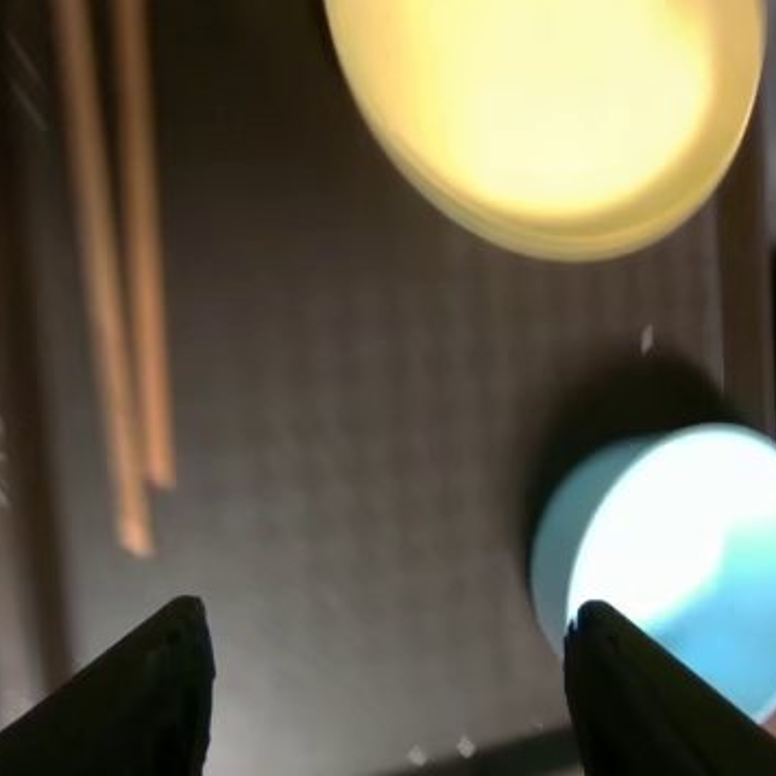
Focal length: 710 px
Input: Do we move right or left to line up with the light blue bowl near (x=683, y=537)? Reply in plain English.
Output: To center on the light blue bowl near (x=683, y=537), the arm must translate right.
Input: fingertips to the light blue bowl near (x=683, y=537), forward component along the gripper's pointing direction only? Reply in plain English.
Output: Only counting the approach direction, the light blue bowl near (x=683, y=537) is forward of the fingertip plane by 0.175 m.
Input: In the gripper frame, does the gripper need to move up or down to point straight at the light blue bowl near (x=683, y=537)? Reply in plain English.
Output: In the end effector's frame, pointing straight at the light blue bowl near (x=683, y=537) requires the gripper to move down.
